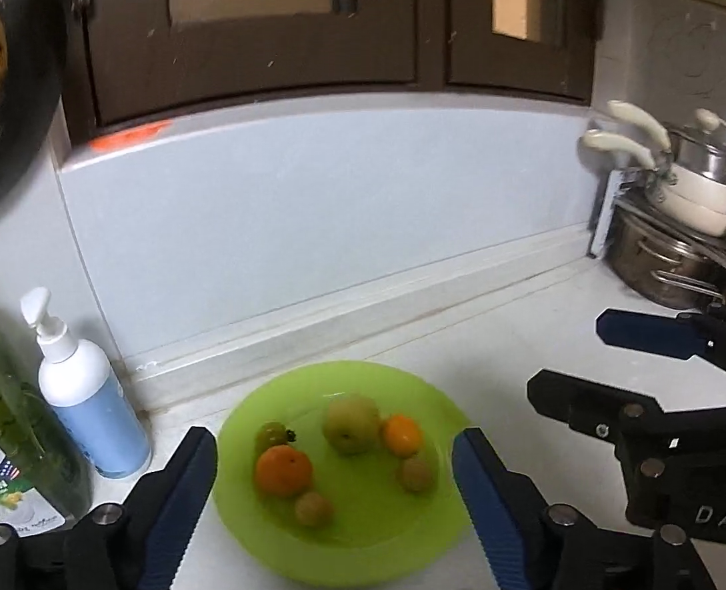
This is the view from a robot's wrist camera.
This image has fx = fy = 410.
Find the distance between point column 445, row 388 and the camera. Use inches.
Its depth is about 16 in.

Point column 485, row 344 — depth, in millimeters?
It's roughly 458 mm from the lens.

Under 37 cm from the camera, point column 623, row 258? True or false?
False

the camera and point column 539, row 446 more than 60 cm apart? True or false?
False

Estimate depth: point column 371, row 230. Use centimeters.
41 cm from the camera.

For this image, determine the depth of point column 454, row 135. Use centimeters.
It's 41 cm away.

